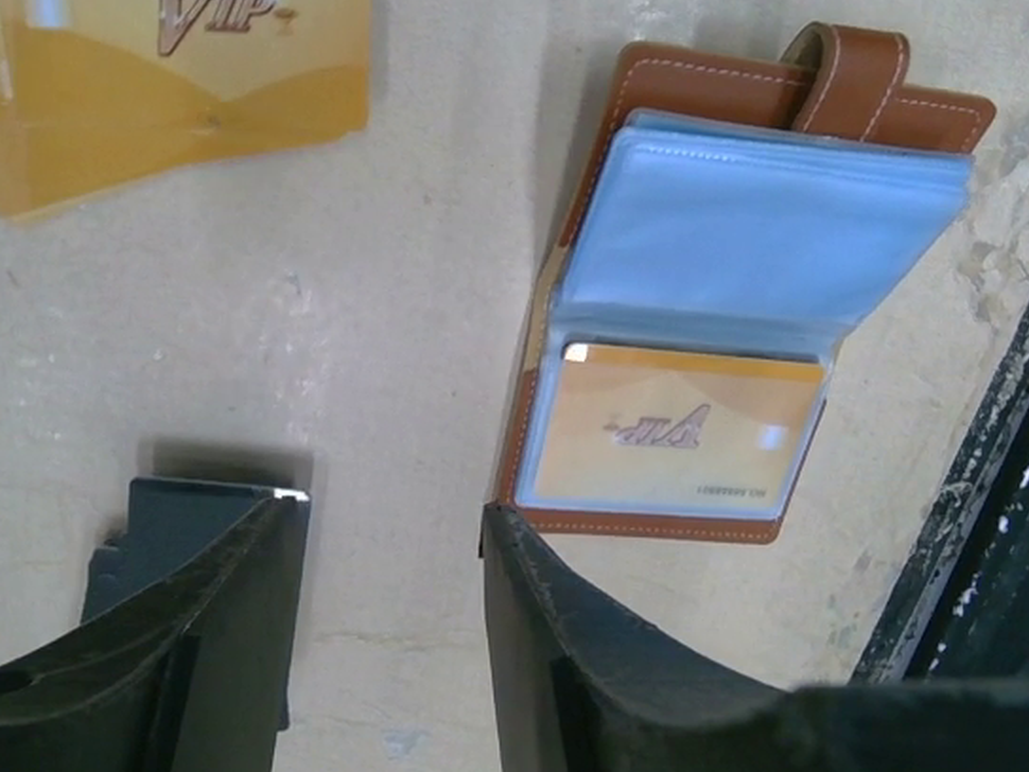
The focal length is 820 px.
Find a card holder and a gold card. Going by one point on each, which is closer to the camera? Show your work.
Card holder: pixel (749, 231), depth: about 21.3 cm
Gold card: pixel (676, 426), depth: about 25.5 cm
Comparison: 21.3 < 25.5
Closer to the camera: card holder
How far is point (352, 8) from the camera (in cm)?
19.5
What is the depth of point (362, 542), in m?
0.27
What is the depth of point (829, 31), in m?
0.19
